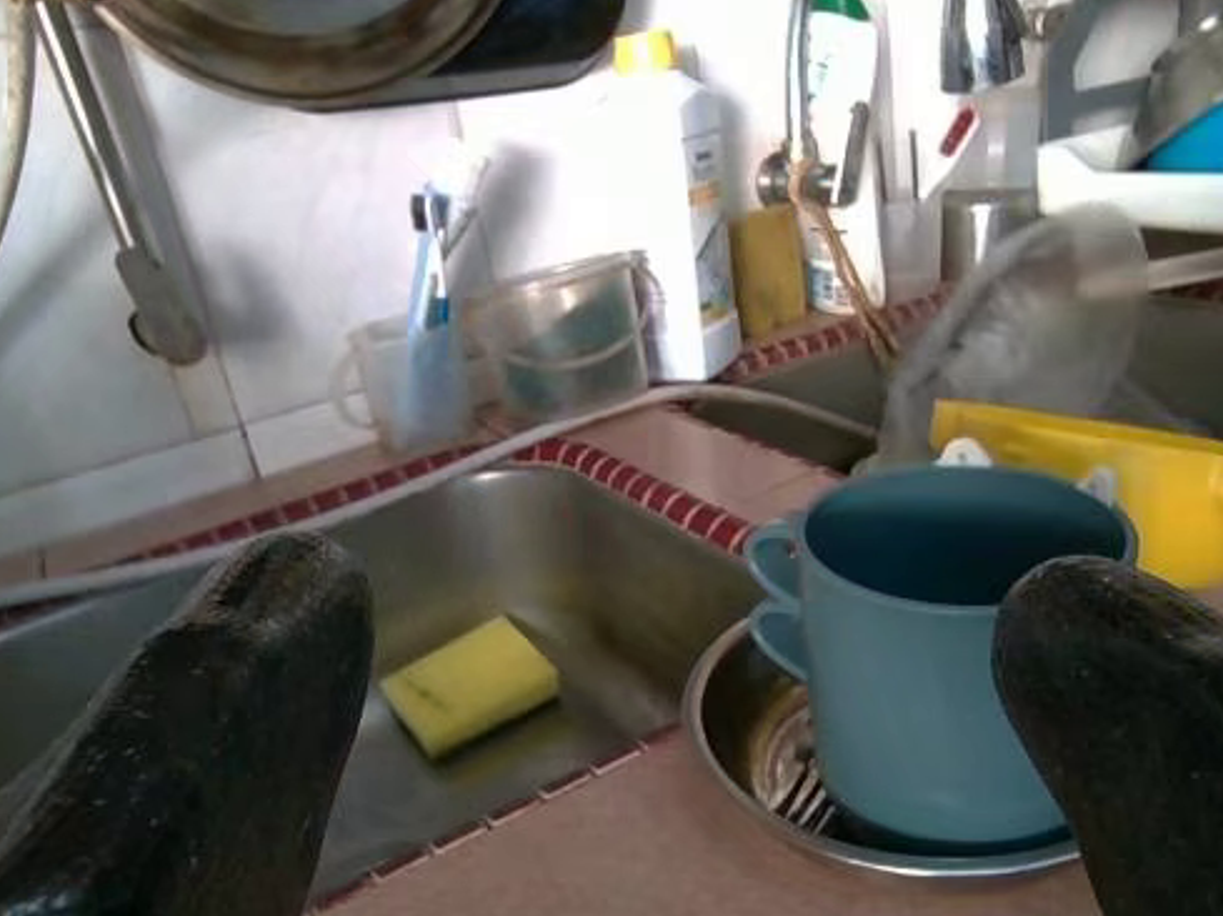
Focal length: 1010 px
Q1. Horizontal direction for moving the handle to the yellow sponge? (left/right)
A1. left

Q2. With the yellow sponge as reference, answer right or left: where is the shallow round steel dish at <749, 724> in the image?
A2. right

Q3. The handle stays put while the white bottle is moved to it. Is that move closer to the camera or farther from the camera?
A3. closer

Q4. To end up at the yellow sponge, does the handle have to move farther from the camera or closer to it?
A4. farther

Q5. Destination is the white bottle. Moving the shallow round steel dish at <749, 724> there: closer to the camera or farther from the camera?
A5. farther

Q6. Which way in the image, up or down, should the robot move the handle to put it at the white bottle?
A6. up

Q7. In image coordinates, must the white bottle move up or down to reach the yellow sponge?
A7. down

